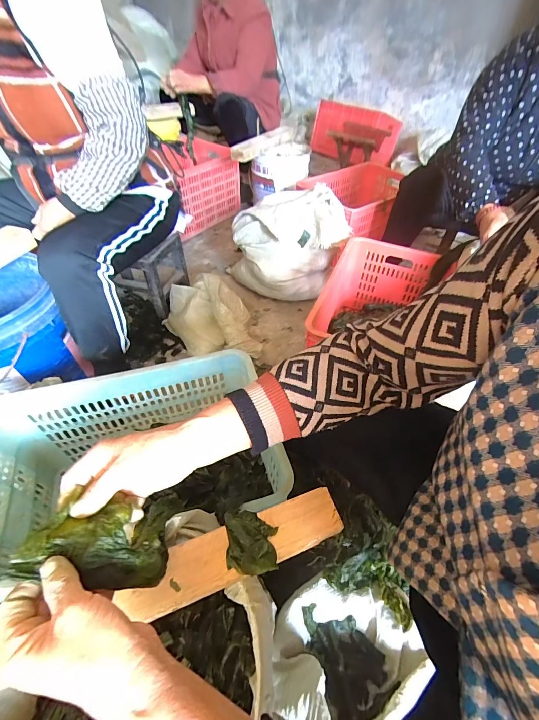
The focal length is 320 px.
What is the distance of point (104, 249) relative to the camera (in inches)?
27.97

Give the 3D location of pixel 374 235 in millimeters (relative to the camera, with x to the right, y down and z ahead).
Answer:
(430, -492, 1291)

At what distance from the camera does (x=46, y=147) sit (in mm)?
731

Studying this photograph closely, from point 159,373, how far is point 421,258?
81.6 cm

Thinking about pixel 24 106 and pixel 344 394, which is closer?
pixel 344 394

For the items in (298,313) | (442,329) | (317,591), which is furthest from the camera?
(298,313)

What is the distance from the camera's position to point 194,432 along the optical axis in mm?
318

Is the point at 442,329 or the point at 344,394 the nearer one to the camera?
the point at 442,329

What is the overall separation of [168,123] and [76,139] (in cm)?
104.1

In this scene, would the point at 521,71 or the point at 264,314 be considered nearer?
the point at 521,71

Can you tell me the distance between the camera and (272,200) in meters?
1.138

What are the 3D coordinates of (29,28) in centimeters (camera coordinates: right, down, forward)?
(-40.1, -55.7, 61.2)

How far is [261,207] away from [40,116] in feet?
2.011

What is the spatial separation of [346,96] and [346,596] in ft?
7.476

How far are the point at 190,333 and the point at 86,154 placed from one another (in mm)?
451

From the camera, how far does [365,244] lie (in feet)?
3.240

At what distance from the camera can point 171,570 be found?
1.102ft

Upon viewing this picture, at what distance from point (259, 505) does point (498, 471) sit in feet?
1.186

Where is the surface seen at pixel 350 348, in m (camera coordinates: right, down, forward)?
(0.093, -0.011, 0.354)

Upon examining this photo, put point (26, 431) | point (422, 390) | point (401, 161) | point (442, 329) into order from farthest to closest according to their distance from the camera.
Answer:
point (401, 161) → point (26, 431) → point (422, 390) → point (442, 329)

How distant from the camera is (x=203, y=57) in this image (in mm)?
1504

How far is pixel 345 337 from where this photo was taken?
36.2 centimetres

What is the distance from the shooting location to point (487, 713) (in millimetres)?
207
